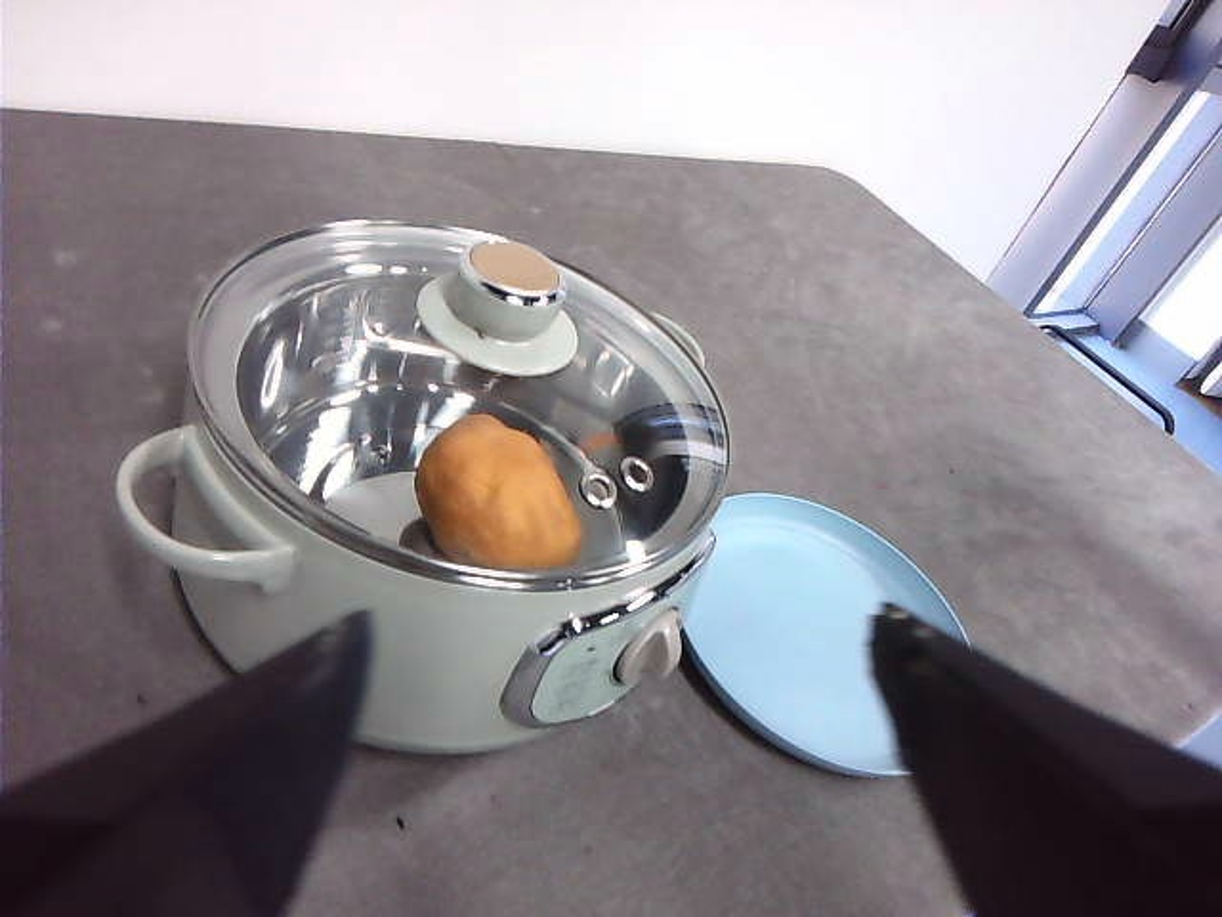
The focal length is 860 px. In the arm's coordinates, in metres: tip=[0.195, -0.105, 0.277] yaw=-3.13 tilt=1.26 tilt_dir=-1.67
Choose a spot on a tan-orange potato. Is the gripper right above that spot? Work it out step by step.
Tan-orange potato: pixel (501, 497)
Where the gripper would land: below the image
Offset right in the image ≈ -0.006 m
Offset up in the image ≈ 0.203 m
Image right, in the arm's axes = (cos(yaw), sin(yaw)) = (cos(-3.13), sin(-3.13)) = (-1.000, -0.012)
Image up, in the arm's axes = (-sin(yaw), cos(yaw)) = (0.012, -1.000)
Move = offset right * image right + offset up * image up = -0.006 * (-1.000, -0.012) + 0.203 * (0.012, -1.000) = (0.008, -0.203) m
Goal = tip + move = (0.195, -0.105) + (0.008, -0.203) = (0.203, -0.308) m
Length of the move = sqrt(0.008^2 + (-0.203)^2) = 0.203 m
Lined up (within 0.02 m)? 0.203 >= 0.02, so no
